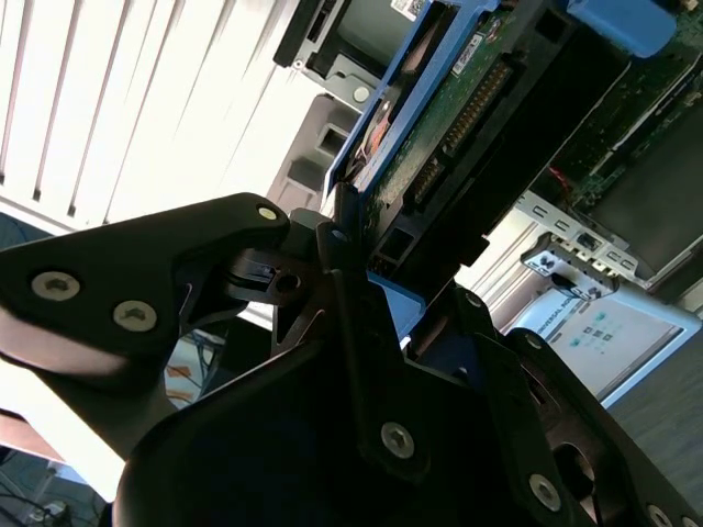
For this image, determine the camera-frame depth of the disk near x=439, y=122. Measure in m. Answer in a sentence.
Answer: From the lens, the disk near x=439, y=122 is about 0.119 meters away.
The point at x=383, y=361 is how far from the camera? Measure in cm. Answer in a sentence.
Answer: The distance from the camera to the point at x=383, y=361 is 8.1 centimeters.
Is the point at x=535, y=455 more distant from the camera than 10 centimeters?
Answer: no
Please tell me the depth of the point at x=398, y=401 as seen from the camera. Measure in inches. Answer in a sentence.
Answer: The estimated depth of the point at x=398, y=401 from the camera is 2.9 inches.
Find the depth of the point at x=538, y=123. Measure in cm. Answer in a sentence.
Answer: The estimated depth of the point at x=538, y=123 from the camera is 10.5 centimeters.
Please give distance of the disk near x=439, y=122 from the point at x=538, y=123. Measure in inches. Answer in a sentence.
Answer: A string stretched from the disk near x=439, y=122 to the point at x=538, y=123 would measure 1.0 inches.
